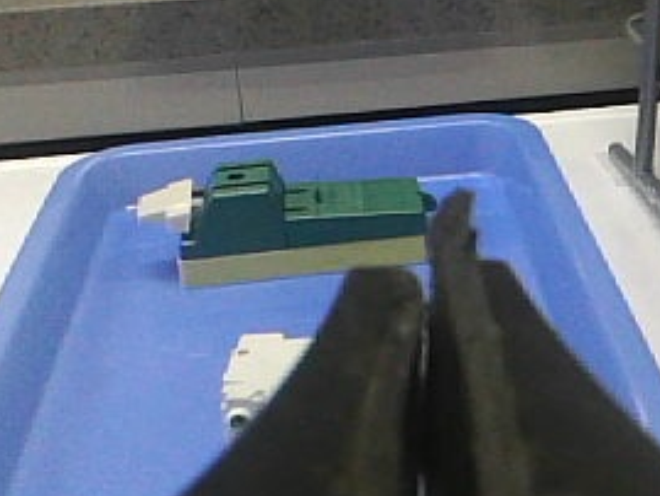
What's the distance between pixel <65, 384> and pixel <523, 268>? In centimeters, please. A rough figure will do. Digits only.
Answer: 21
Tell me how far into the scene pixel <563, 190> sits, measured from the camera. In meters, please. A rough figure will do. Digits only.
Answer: 0.59
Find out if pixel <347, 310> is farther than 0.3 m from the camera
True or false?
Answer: false
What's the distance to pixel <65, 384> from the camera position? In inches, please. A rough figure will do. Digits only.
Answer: 21
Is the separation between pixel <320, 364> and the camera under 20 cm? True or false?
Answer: true
